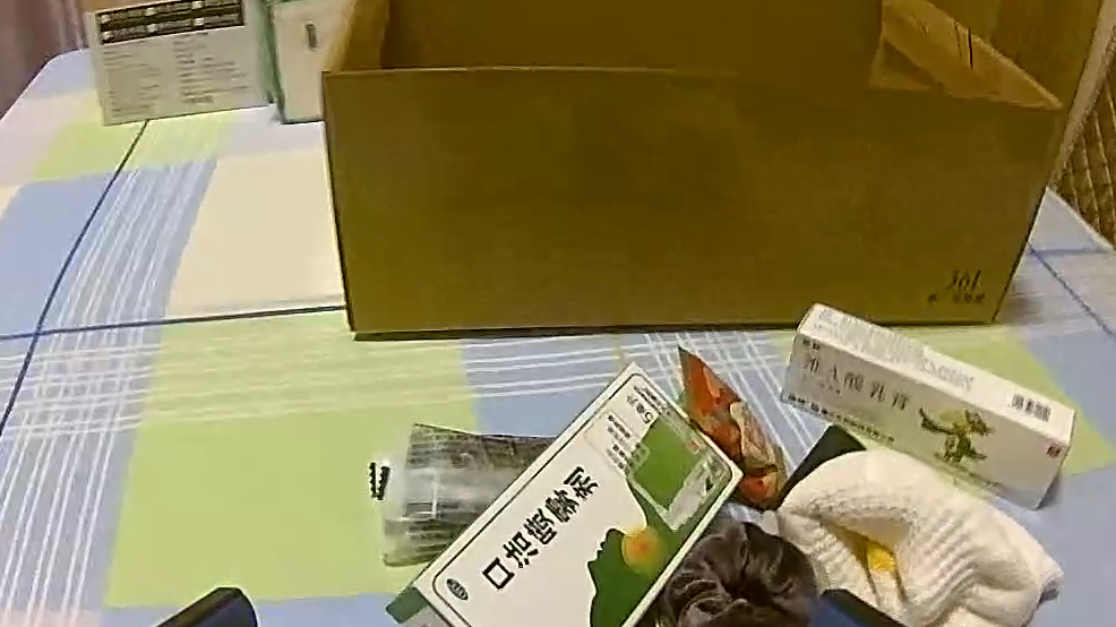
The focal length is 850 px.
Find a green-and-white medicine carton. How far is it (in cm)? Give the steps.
Pixel: (569, 557)
Opposite edges: (508, 487), (641, 620)
Size in the image = √((641 − 508)² + (620 − 487)²) = 188 px
Actual size ≈ 5.6 cm
Distance = focal length × actual size ÷ size in the image = 850 × 5.6 ÷ 188 = 25.3 cm
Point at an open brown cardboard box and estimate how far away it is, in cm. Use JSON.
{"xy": [671, 183], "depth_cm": 34.2}
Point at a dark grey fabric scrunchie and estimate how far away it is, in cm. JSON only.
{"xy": [734, 597], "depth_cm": 25.1}
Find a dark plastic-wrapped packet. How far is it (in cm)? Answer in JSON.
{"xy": [434, 483], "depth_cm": 29.1}
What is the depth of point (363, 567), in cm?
29.1
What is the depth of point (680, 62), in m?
0.516
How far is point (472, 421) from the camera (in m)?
0.351
